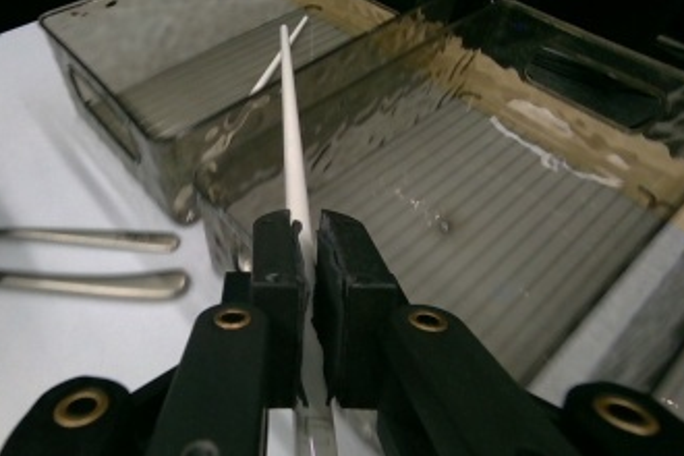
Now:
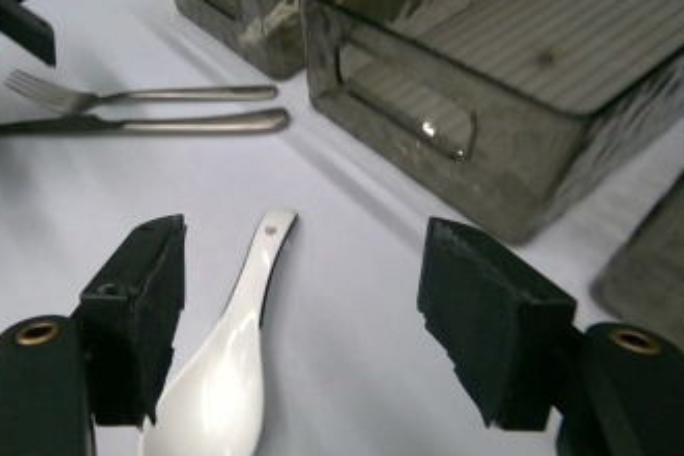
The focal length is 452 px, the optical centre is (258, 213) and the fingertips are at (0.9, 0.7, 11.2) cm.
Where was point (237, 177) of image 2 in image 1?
[127, 362]
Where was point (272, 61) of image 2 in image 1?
[173, 205]
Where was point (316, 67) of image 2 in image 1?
[213, 243]
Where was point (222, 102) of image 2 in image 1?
[118, 252]
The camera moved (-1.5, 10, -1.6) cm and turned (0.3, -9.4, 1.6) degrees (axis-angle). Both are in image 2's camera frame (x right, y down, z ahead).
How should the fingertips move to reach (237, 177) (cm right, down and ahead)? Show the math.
Same point in image 1: (127, 362)
Lens distortion: small
Corrected for the turn = (127, 362) rotated by (-0.3, 9.4, -1.6) degrees = (208, 362)
Shift in y = 362 - 177 = 185 px
Pixels from centre = 362 - 213 = 149 px
Depth = (focal length * move down - pixels from centre * move ahead) / shift = (452 * 10 - 149 * (-1.6)) / 185 = (4520 - (-238.4)) / 185 = 4758.4 / 185 = 25.7 cm
Right of the camera = (x - centre x) * depth / focal length = (237 - 258) * 25.7 / 452 = -1.2 cm
Down from the camera = (y - centre y) * depth / focal length = (177 - 213) * 25.7 / 452 = -2.0 cm
From the fingertips = (right, down, depth) - fingertips = (-1.2, -2.0, 25.7) - (0.9, 0.7, 11.2) = (-2.1, -2.7, 14.5) cm
Would the fingertips close on that exact spot? no
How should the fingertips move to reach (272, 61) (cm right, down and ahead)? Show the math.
Same point in image 1: (173, 205)
Lens distortion: small
Corrected for the turn = (173, 205) rotated by (-0.3, 9.4, -1.6) degrees = (248, 209)
Shift in y = 209 - 61 = 148 px
Pixels from centre = 209 - 213 = -4 px
Depth = (focal length * move down - pixels from centre * move ahead) / shift = (452 * 10 - (-4) * (-1.6)) / 148 = (4520 - 6.4) / 148 = 4513.6 / 148 = 30.5 cm
Right of the camera = (x - centre x) * depth / focal length = (272 - 258) * 30.5 / 452 = 0.9 cm
Down from the camera = (y - centre y) * depth / focal length = (61 - 213) * 30.5 / 452 = -10.3 cm
From the fingertips = (right, down, depth) - fingertips = (0.9, -10.3, 30.5) - (0.9, 0.7, 11.2) = (0.0, -11.0, 19.3) cm
Would the fingertips close on that exact spot? no
